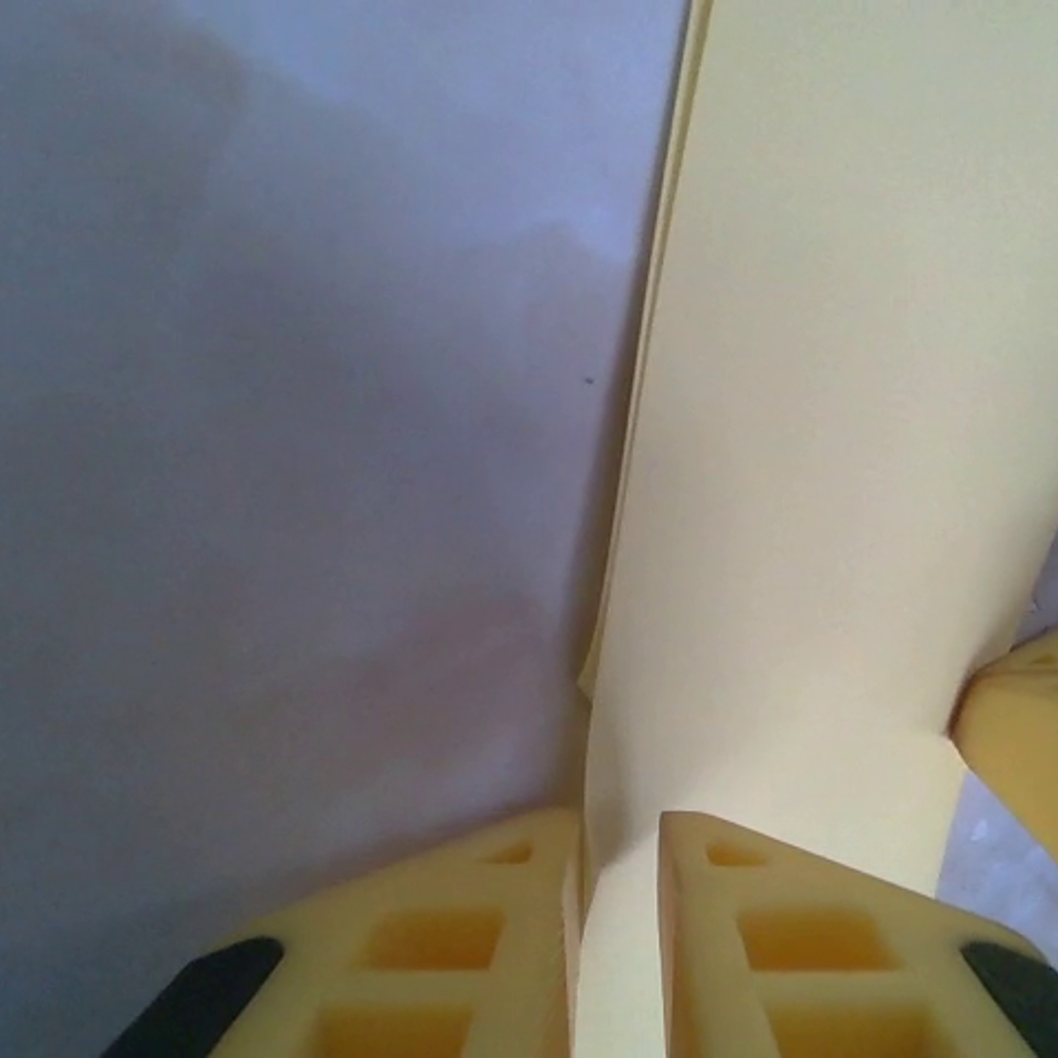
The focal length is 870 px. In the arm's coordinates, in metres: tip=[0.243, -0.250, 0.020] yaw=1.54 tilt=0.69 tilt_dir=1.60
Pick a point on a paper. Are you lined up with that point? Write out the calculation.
Paper: pixel (929, 197)
Where the gripper would land, going straight down: (583, 819)
Offset right in the image ≈ 0.049 m
Offset up in the image ≈ 0.066 m
Image right, in the arm's axes = (cos(yaw), sin(yaw)) = (cos(1.54), sin(1.54)) = (0.031, 1.000)
Image up, in the arm's axes = (-sin(yaw), cos(yaw)) = (-1.000, 0.031)
Move = offset right · image right + offset up · image up = 0.049 · (0.031, 1.000) + 0.066 · (-1.000, 0.031) = (-0.064, 0.051) m
Target = tip + move = (0.243, -0.250) + (-0.064, 0.051) = (0.179, -0.199) m
Length of the move = √((-0.064)² + 0.051²) = 0.082 m
Lined up (within 0.02 m)? 0.082 ≥ 0.02, so no
